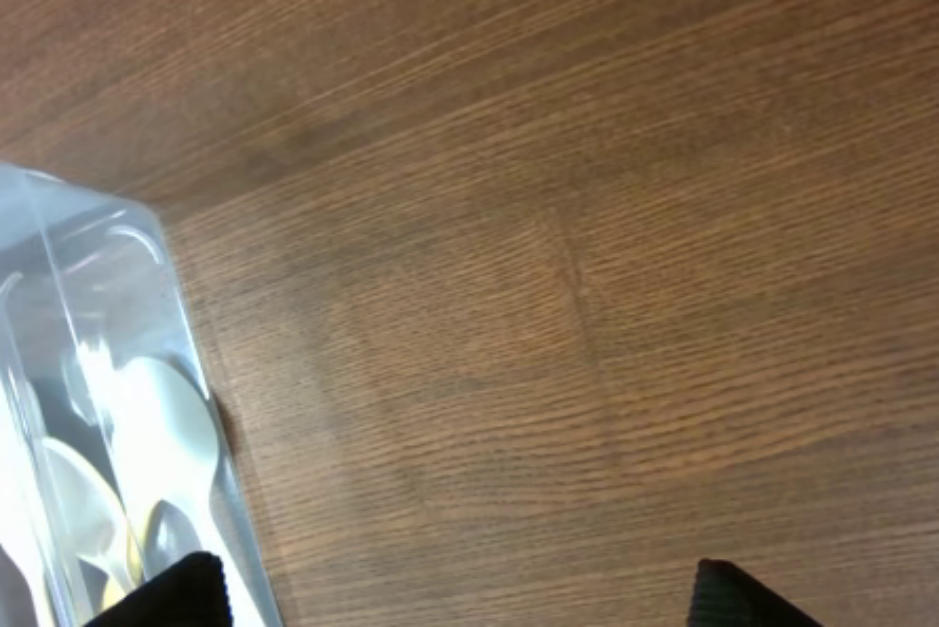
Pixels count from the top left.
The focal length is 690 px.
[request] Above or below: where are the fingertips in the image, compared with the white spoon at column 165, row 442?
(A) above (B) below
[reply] B
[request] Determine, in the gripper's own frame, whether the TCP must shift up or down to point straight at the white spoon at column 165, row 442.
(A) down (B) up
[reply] A
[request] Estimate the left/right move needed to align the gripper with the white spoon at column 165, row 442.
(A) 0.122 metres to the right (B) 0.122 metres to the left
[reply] B
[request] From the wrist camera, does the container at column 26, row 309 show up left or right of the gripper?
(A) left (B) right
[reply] A
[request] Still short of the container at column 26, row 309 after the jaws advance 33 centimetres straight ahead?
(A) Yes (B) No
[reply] B
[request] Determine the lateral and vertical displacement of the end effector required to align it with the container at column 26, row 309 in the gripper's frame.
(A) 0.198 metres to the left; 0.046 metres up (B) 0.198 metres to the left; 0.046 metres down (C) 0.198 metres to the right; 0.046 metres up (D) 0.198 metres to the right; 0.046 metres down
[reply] B
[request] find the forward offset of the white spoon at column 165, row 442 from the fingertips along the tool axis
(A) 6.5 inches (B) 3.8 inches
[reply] A
